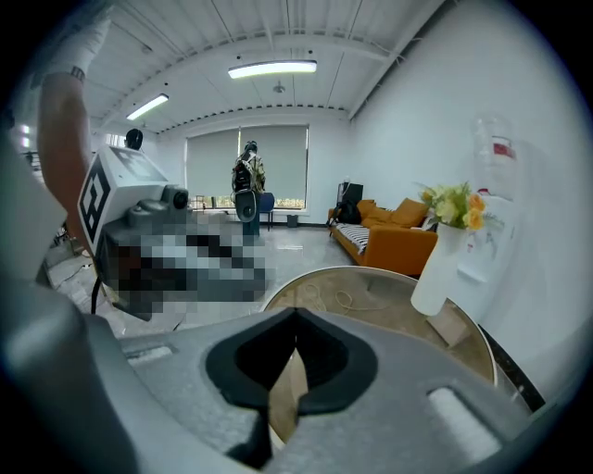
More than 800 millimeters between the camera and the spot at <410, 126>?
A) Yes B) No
A) Yes
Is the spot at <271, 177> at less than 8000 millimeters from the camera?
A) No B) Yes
B) Yes
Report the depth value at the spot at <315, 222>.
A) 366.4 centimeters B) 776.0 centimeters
A) 366.4 centimeters
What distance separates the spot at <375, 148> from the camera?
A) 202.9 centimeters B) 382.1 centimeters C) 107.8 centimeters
A) 202.9 centimeters
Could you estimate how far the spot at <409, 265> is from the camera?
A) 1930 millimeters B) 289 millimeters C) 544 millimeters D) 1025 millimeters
D) 1025 millimeters
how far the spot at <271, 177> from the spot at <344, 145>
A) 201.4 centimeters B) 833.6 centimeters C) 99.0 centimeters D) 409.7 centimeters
A) 201.4 centimeters
